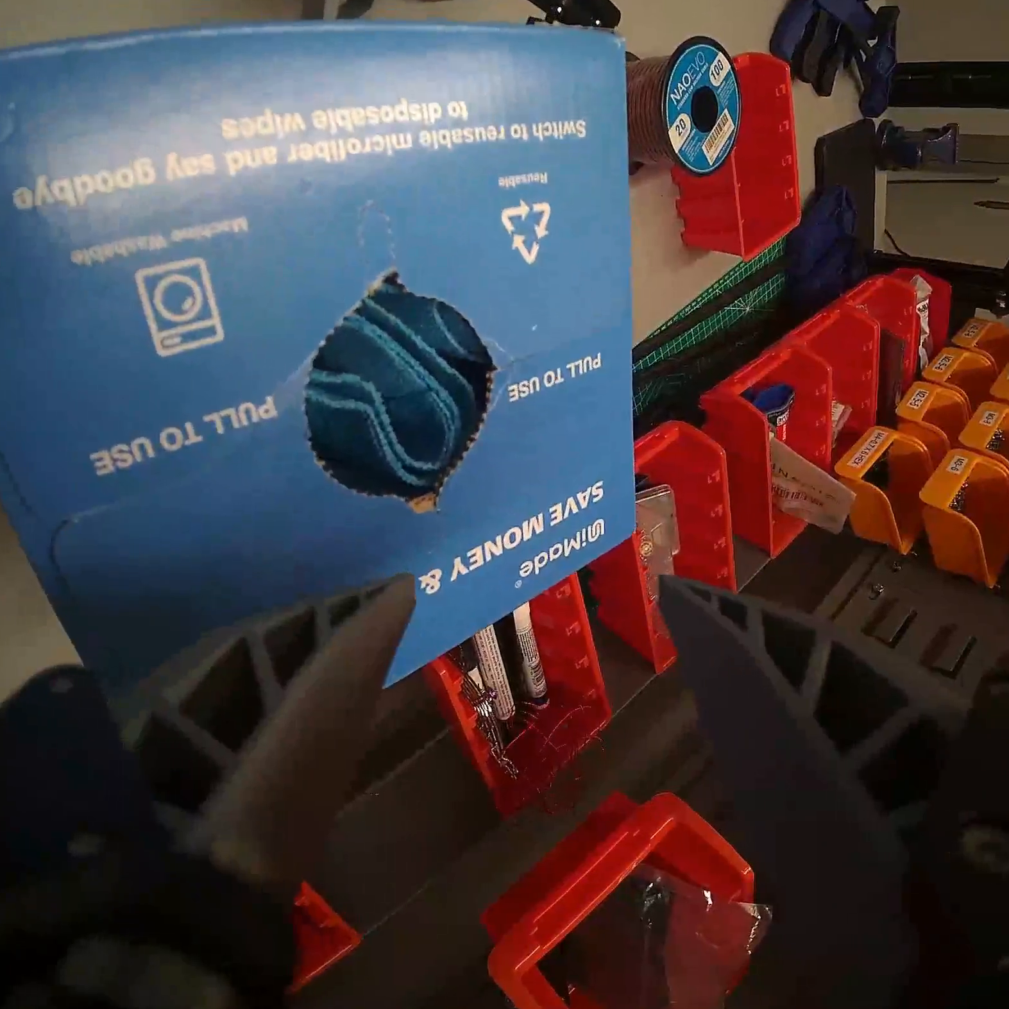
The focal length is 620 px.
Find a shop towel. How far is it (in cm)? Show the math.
Location: (399, 389)
Edges: (340, 483), (452, 305)
Size in the image = sqrt((452 - 340)^2 + (483 - 305)^2) = 210 px
Physical size ≈ 5.4 cm
Distance = focal length * physical size / size in the image = 620 * 5.4 / 210 = 15.9 cm
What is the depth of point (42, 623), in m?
0.317
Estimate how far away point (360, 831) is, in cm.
38.6
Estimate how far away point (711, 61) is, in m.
0.431
